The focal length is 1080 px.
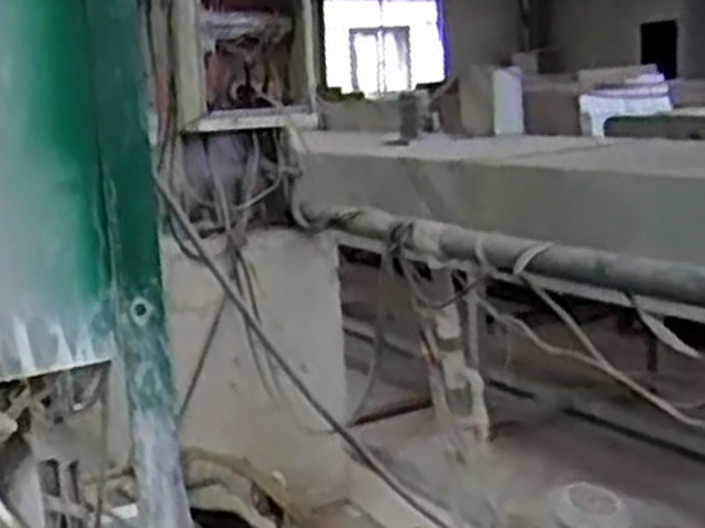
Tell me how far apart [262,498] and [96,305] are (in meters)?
1.486

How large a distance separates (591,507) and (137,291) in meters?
1.112

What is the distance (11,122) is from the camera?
0.989m

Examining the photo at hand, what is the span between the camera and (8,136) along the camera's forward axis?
988mm

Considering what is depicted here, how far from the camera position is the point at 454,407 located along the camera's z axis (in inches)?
110.85

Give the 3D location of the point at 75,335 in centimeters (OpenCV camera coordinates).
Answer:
(-27.6, 7.1, 105.3)

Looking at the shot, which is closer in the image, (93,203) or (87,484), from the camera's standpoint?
(93,203)

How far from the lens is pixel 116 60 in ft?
3.427

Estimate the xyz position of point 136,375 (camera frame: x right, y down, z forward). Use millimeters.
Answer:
(-221, 114, 1089)

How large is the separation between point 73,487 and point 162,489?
36.9cm

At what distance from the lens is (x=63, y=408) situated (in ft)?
4.582

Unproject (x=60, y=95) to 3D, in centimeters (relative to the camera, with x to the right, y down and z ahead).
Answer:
(-28.0, -16.3, 101.3)

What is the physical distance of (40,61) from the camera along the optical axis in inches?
39.24

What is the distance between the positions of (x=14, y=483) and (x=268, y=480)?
0.601m

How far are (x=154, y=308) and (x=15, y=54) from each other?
28.4 cm

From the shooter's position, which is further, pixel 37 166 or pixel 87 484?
pixel 87 484

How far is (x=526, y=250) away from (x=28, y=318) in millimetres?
1563

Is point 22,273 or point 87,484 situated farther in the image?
point 87,484

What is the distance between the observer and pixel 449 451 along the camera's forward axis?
9.478 ft

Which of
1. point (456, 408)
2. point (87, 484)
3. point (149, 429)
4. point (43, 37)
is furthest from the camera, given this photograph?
point (456, 408)

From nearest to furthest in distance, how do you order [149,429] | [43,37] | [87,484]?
[43,37]
[149,429]
[87,484]

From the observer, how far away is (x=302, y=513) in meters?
2.353

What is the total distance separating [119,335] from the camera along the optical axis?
1.075 metres
